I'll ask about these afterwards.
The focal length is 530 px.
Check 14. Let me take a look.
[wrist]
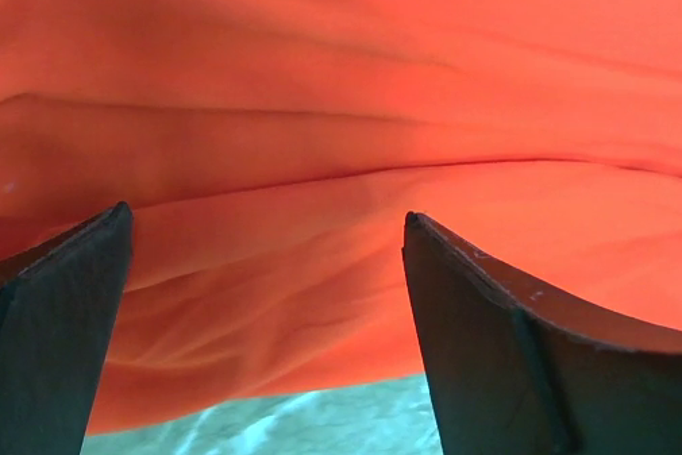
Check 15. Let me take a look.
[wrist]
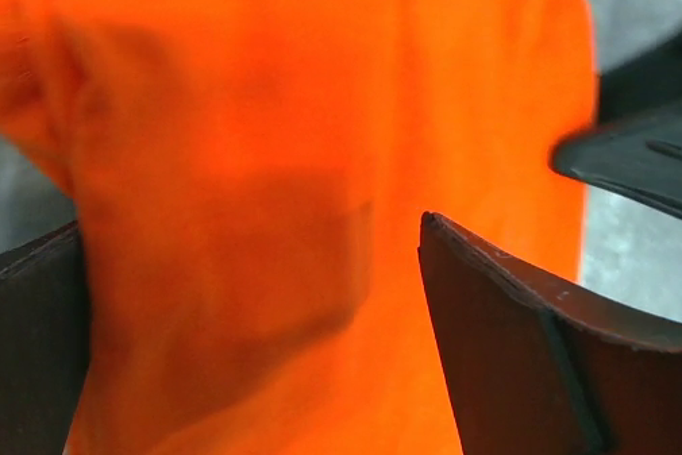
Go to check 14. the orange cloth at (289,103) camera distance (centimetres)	16.9
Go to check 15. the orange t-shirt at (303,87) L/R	right
